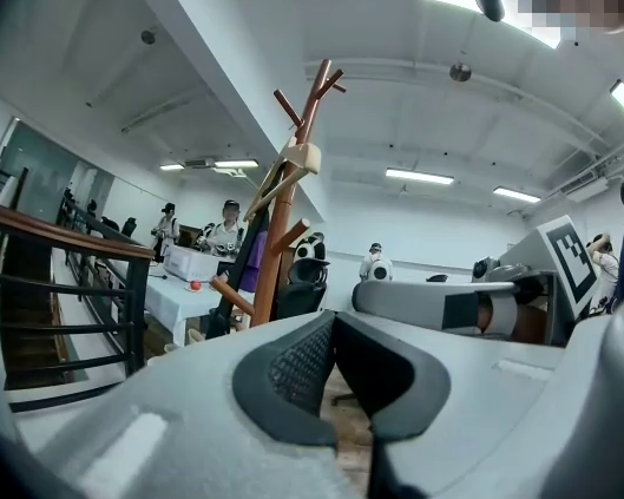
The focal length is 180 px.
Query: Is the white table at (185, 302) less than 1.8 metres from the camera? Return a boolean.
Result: True
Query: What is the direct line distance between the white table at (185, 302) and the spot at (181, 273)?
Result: Approximately 0.58 metres.
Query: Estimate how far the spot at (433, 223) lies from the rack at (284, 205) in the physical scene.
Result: Approximately 4.39 metres.
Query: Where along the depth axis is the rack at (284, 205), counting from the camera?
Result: Approximately 0.32 metres.
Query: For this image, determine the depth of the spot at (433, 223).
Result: Approximately 3.59 metres.
